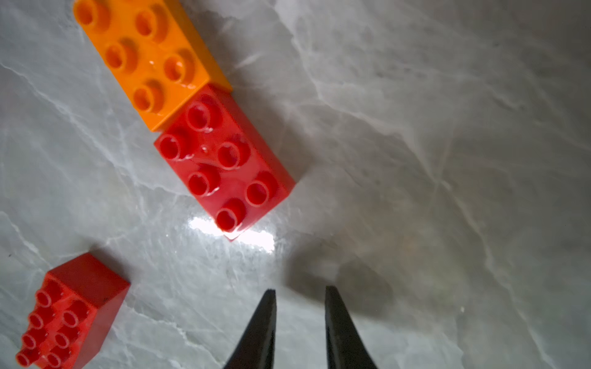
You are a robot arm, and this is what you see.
lens-to-point (459,295) distance	4 inches.
point (59,332) distance to camera	4 inches.
larger camera distance point (99,271) or point (364,29)	Point (99,271).
point (129,286) z distance from camera	5 inches.
Distance (point (99,271), point (459,295))	7 inches.
